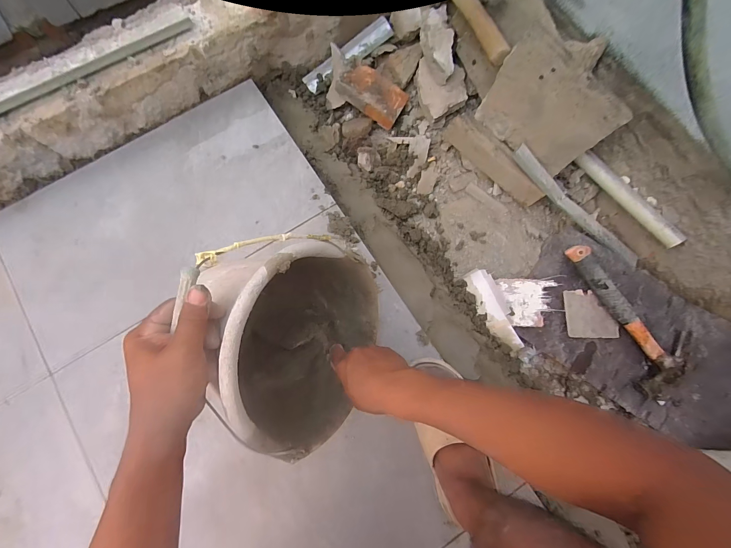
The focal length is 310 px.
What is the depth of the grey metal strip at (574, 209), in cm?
63.0
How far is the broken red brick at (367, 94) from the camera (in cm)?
68.8
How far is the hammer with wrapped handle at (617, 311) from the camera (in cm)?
57.2
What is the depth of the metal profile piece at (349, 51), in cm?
71.5
